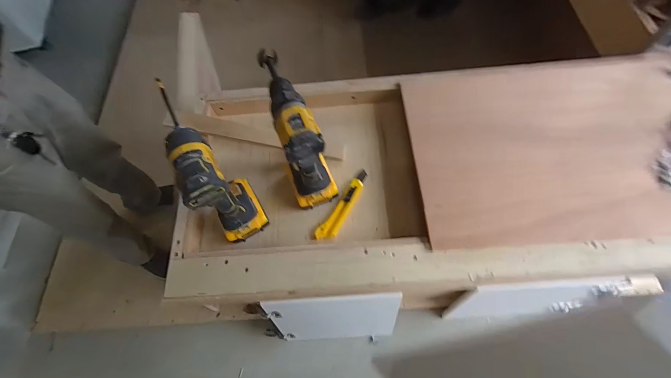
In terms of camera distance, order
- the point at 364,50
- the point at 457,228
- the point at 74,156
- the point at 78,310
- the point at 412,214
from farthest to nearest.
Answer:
the point at 364,50 → the point at 78,310 → the point at 74,156 → the point at 412,214 → the point at 457,228

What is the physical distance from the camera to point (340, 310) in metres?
1.269

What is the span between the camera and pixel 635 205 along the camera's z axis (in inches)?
21.40

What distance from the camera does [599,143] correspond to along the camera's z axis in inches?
22.71

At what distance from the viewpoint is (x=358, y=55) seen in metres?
1.770

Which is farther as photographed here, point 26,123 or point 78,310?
point 78,310

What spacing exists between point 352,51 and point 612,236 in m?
1.547

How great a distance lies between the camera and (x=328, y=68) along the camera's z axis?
1818 mm

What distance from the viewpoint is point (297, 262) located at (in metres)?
0.566

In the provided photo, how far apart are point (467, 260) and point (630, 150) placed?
0.366 metres

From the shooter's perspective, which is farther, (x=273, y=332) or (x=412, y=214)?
(x=273, y=332)

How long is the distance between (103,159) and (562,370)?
1451mm

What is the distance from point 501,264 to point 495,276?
0.023 meters

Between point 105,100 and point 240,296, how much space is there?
1.885 m

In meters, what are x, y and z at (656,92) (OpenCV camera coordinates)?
(0.636, -0.191, 0.623)

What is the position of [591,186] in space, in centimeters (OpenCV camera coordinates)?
(45.4, -0.5, 55.7)

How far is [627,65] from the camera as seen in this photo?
0.653 metres

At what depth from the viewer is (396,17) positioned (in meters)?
1.681

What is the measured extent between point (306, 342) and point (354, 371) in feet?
0.721

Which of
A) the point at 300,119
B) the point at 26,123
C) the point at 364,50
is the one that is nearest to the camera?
the point at 300,119

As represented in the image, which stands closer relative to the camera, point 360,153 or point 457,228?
point 457,228

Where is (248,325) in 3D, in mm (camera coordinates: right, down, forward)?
(-345, 540, 1240)

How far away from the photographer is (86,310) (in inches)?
51.90
